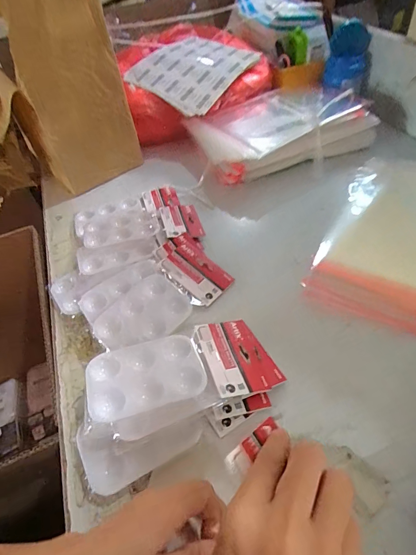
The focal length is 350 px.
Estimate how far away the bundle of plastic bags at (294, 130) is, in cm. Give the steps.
Edge pixels: (203, 151), (369, 102)
Actual size ≈ 36.4 cm
Size in pixels = √((369 − 203)² + (151 − 102)²) = 173 px
Depth = focal length × actual size ÷ size in pixels = 350 × 36.4 ÷ 173 = 73.6 cm
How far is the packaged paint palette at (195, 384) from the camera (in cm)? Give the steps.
Edge pixels: (87, 412), (263, 346)
Actual size ≈ 21.1 cm
Size in pixels = √((263 − 87)² + (412 − 346)²) = 188 px
Depth = focal length × actual size ÷ size in pixels = 350 × 21.1 ÷ 188 = 39.3 cm
